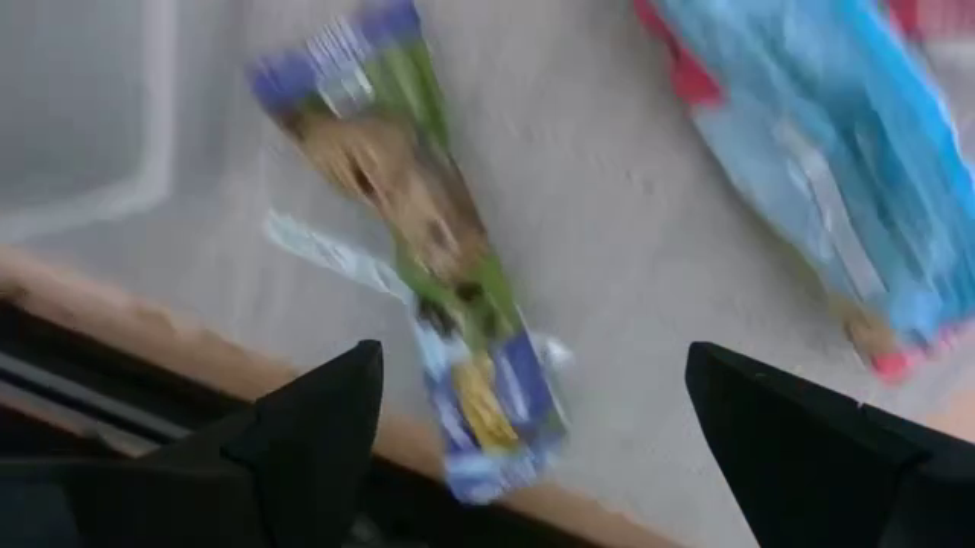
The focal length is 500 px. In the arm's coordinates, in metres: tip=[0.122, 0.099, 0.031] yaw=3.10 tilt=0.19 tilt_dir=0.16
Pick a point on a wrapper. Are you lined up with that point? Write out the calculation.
Wrapper: pixel (346, 90)
Going straight down, the gripper lands at: (549, 299)
Gap right in the picture ≈ -0.049 m
Gap up in the picture ≈ 0.055 m
Picture right, in the arm's axes = (cos(yaw), sin(yaw)) = (cos(3.10), sin(3.10)) = (-0.999, 0.042)
Picture up, in the arm's axes = (-sin(yaw), cos(yaw)) = (-0.042, -0.999)
Move = gap right · picture right + gap up · picture up = -0.049 · (-0.999, 0.042) + 0.055 · (-0.042, -0.999) = (0.047, -0.057) m
Goal = tip + move = (0.122, 0.099) + (0.047, -0.057) = (0.169, 0.042) m
Distance to move = √(0.047² + (-0.057)²) = 0.074 m
Lined up (within 0.02 m)? 0.074 ≥ 0.02, so no
